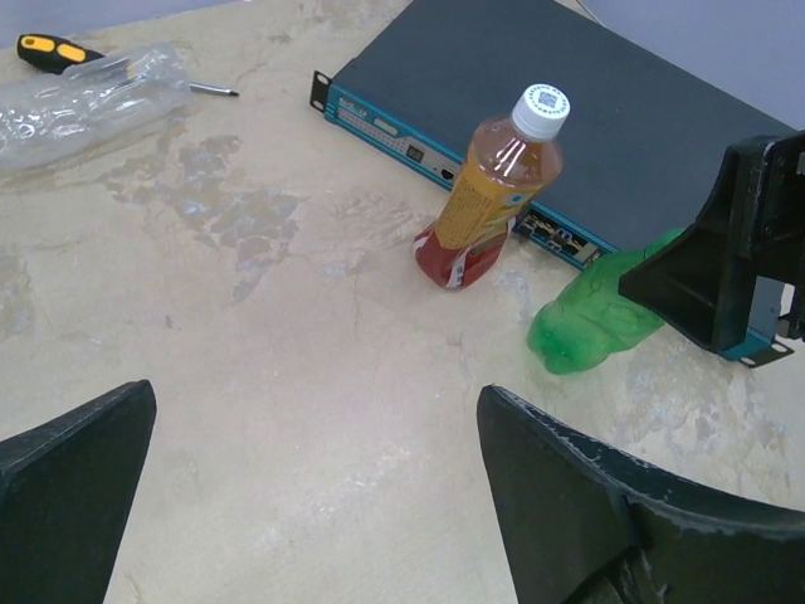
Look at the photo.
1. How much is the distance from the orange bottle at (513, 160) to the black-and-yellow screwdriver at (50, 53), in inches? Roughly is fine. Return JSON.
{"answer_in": 16}
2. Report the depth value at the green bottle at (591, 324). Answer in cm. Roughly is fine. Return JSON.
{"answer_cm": 38}
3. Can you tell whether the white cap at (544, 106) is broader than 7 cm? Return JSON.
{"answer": false}
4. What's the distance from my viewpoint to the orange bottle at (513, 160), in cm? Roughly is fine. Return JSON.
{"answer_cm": 35}
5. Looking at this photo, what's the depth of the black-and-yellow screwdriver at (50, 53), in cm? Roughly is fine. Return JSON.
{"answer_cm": 48}
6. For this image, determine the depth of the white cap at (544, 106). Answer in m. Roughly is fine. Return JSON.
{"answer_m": 0.32}
